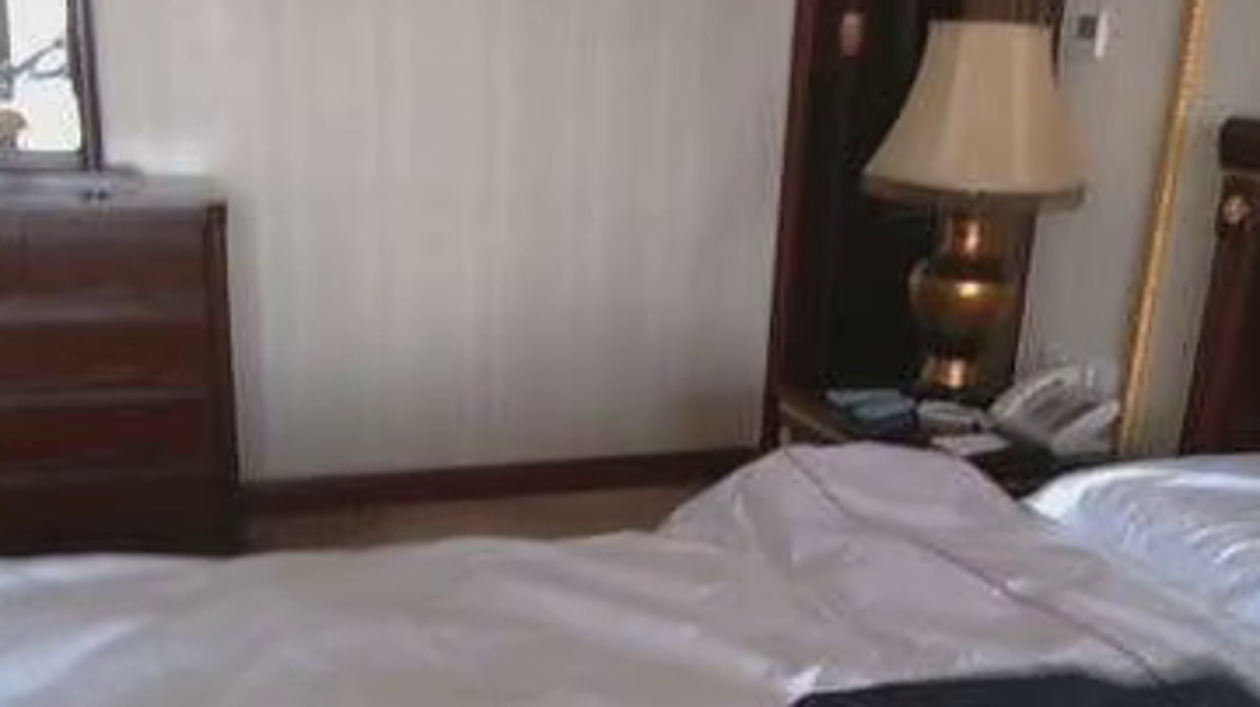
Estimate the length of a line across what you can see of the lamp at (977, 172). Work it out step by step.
Real size ≈ 56.0 cm
Endpoints: (914, 309), (1044, 30)
Size in the image = √((1044 − 914)² + (309 − 30)²) = 308 px
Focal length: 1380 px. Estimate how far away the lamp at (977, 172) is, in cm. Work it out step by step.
Depth = focal length × real size ÷ size in the image = 1380 × 56.0 ÷ 308 = 250.9 cm
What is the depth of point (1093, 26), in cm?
261.5
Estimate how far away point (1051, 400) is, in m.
2.488
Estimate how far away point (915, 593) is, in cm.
154.2
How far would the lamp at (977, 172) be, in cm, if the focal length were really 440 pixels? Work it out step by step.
Depth = focal length × real size ÷ size in the image = 440 × 56.0 ÷ 308 = 80.0 cm
